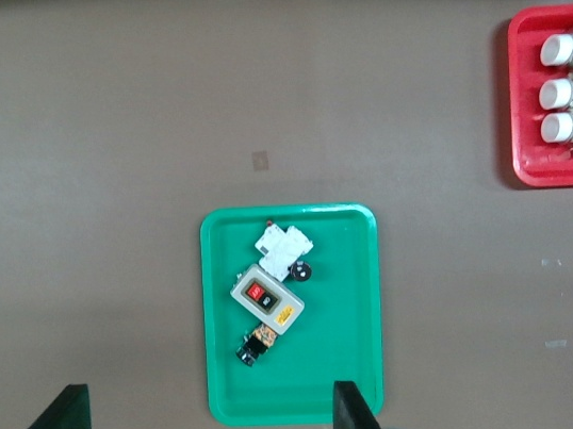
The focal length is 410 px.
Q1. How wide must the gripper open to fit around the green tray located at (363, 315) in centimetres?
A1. 26.4

